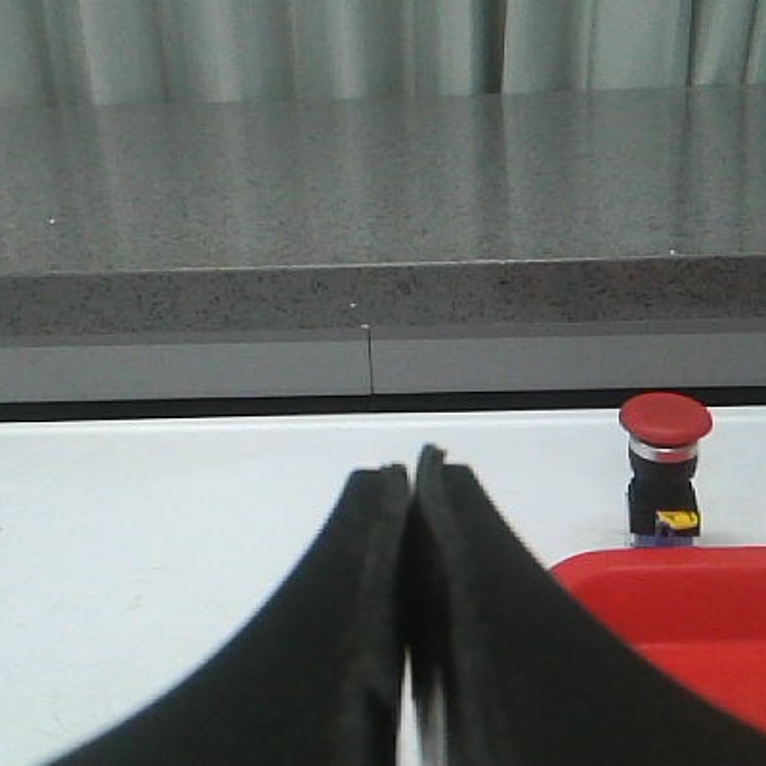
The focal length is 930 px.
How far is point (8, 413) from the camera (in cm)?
59.5
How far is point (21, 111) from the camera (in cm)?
110.3
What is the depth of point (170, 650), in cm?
39.1
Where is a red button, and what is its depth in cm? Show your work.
Position in the image: (663, 419)
Opposite edges: (619, 420), (711, 420)
Size in the image = 711 − 619 = 92 px
Physical size ≈ 3.8 cm
Depth = focal length × physical size ÷ size in the image = 930 × 3.8 ÷ 92 = 38.4 cm
